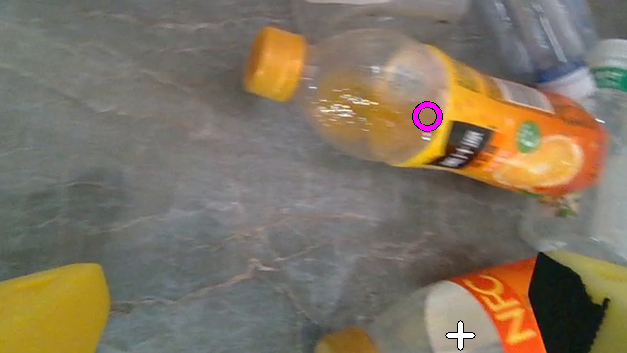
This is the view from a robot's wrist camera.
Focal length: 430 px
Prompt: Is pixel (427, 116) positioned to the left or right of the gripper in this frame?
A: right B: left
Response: A

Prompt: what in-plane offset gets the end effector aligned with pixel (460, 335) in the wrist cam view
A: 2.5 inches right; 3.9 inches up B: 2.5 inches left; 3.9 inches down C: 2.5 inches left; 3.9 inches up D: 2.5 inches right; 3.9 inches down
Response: D

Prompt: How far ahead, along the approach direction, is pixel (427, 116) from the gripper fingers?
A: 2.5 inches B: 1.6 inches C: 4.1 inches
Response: C

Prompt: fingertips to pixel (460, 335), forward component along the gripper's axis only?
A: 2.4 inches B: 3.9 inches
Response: A

